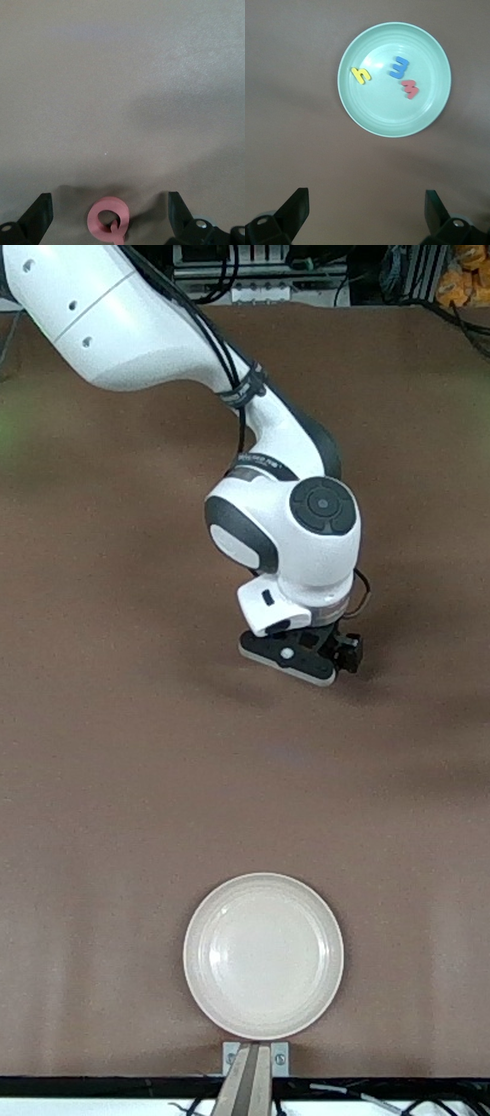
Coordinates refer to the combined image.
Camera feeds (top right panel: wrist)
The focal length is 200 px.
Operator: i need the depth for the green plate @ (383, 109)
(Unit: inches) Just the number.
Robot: 15.0
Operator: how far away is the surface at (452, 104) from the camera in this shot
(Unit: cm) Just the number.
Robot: 36.5
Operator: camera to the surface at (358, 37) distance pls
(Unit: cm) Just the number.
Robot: 33.8
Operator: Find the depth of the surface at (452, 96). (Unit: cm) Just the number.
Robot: 36.2
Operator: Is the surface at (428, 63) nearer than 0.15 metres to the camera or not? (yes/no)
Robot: No
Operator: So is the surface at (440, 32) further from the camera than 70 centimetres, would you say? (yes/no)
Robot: No
